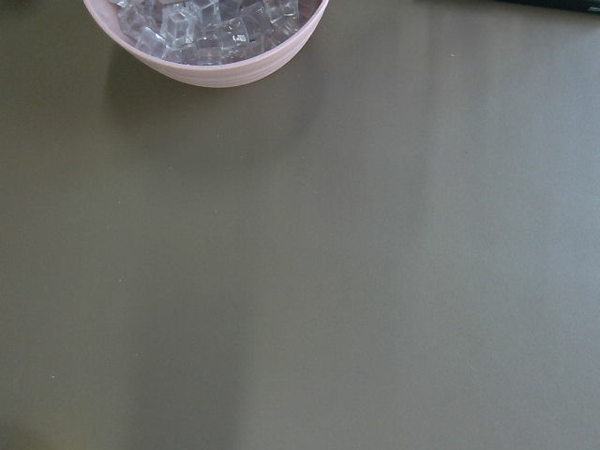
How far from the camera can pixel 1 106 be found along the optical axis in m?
0.396

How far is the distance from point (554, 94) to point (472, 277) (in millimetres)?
192

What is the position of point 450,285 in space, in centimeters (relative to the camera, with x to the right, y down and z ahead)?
(12.9, 5.4, 37.6)

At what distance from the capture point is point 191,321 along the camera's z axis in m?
0.368

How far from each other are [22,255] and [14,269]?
0.014 m

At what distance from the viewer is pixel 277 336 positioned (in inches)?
14.46

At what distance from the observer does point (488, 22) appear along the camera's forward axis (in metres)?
0.416

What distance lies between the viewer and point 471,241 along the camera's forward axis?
0.382 meters

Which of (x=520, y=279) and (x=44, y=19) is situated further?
(x=44, y=19)

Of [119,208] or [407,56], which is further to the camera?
[407,56]

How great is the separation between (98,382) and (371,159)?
0.302 m

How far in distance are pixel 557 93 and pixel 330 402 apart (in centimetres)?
34.9

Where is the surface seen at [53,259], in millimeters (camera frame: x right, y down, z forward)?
(-214, 31, 375)

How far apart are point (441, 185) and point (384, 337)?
0.144 metres

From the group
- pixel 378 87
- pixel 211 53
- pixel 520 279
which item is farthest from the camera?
pixel 378 87

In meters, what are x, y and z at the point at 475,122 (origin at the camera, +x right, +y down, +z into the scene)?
(0.161, -0.093, 0.400)

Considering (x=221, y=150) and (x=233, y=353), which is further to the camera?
(x=221, y=150)

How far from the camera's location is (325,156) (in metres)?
0.393

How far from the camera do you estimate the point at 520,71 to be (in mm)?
408

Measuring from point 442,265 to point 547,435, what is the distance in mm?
162

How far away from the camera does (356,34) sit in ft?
1.352

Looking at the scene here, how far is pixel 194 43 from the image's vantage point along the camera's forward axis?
1.142 feet

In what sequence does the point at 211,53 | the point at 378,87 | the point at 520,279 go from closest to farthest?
the point at 211,53 → the point at 520,279 → the point at 378,87
